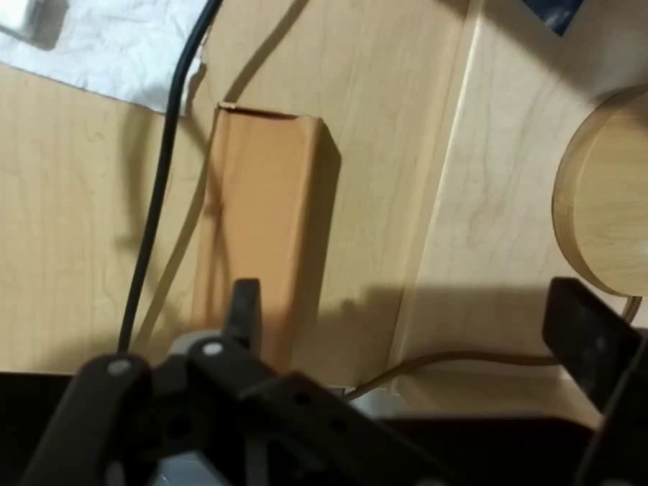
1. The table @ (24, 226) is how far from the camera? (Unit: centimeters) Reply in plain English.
Somewhere near 29.8 cm.
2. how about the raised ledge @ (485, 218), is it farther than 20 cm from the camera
Yes
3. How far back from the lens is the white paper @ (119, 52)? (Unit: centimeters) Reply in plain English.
Its depth is about 29.0 cm.
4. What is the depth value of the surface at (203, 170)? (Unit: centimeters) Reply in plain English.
Roughly 31.8 cm from the viewpoint.
